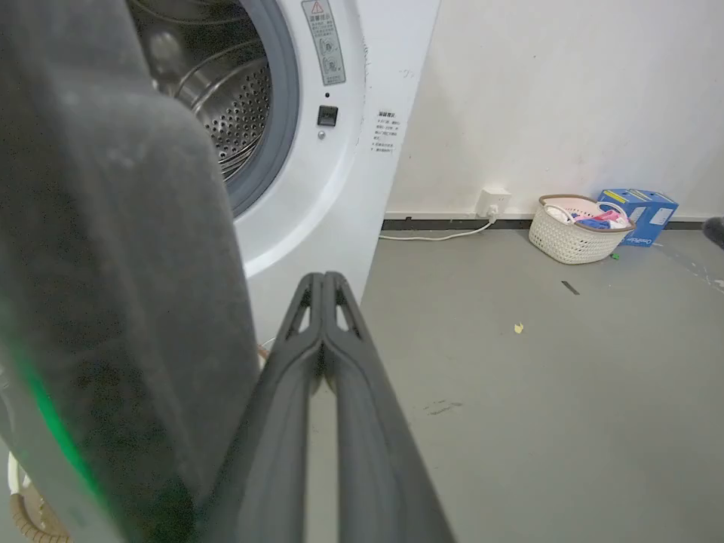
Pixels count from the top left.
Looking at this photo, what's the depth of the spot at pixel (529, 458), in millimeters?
670

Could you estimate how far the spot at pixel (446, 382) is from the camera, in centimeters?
77.1

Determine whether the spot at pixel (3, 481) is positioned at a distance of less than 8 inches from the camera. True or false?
false

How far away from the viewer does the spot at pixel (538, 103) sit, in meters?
1.126

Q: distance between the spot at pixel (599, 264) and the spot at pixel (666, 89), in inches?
23.9

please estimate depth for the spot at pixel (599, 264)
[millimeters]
1306

